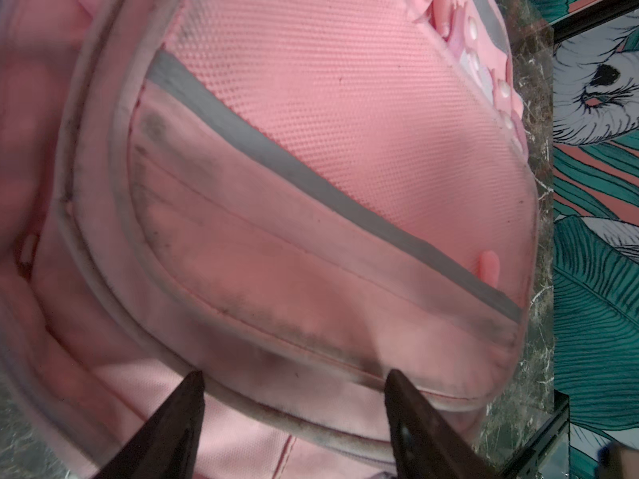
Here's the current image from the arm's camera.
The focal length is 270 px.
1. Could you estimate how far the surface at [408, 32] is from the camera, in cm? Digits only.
13.2
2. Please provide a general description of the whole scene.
A pink fabric bag with grey trim and a textured mesh panel lies on a dark, marbled surface, and its lower portion shows some dirty marks. Two dark gripper fingers extend into view from the bottom edge. On the right is a printed pattern of teal leaves and a white animal face on a pinkish background.
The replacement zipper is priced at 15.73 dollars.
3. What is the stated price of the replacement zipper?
The replacement zipper is priced at 15.73 dollars.
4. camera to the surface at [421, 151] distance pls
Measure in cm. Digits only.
13.6
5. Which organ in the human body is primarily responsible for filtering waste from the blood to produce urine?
The kidney is the organ primarily responsible for filtering waste from the blood to produce urine.
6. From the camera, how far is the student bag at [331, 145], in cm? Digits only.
10.4
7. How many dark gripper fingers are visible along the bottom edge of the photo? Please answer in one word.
Two
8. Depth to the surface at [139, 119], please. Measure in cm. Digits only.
7.2
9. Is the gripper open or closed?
The gripper is open.
